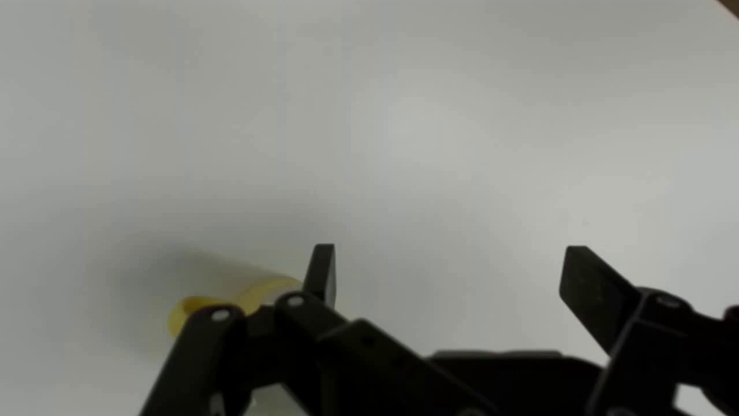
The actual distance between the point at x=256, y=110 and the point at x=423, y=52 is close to 142 millimeters.
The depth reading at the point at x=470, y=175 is 370 millimeters.
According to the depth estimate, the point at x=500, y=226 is 384 millimeters from the camera.
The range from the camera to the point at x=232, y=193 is 332 millimeters.
